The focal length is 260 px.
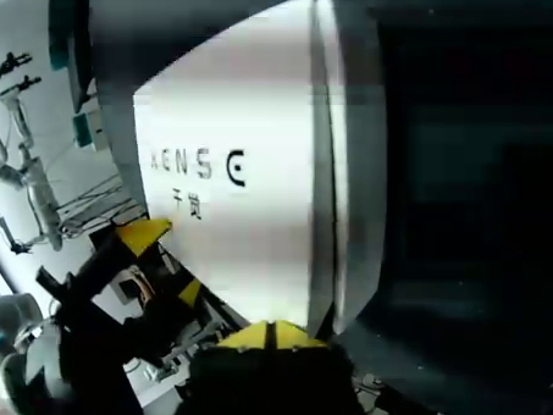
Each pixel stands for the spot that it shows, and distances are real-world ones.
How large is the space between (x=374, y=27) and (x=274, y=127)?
2.43 inches

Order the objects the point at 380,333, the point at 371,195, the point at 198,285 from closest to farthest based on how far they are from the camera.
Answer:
1. the point at 371,195
2. the point at 380,333
3. the point at 198,285

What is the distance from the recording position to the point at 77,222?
1344 millimetres

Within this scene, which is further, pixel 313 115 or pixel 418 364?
pixel 418 364

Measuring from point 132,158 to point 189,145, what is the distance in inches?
14.83

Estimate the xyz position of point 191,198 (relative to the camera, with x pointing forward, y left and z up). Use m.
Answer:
(0.143, 0.050, 0.006)

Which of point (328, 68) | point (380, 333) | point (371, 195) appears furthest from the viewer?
point (380, 333)

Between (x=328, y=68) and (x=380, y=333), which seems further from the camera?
(x=380, y=333)

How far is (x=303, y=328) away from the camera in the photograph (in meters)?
0.10

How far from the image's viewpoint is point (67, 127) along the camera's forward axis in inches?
76.99

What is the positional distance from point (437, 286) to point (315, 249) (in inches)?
2.96

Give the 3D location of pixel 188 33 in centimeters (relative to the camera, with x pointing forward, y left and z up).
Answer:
(16.5, 6.9, 14.4)

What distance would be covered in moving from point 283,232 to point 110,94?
20.64 inches

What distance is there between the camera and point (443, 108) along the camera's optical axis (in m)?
0.08

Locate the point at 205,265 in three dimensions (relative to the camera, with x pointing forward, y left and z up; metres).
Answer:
(0.157, 0.045, -0.037)

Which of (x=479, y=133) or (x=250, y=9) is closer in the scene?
(x=479, y=133)

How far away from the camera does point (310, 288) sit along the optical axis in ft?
0.31

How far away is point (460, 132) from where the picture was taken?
0.08 metres

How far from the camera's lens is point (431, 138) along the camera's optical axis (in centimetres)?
8.7

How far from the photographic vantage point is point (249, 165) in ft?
0.32

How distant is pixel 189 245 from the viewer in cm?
16.6

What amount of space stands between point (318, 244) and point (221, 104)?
69 mm

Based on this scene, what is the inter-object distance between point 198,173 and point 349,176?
0.08m
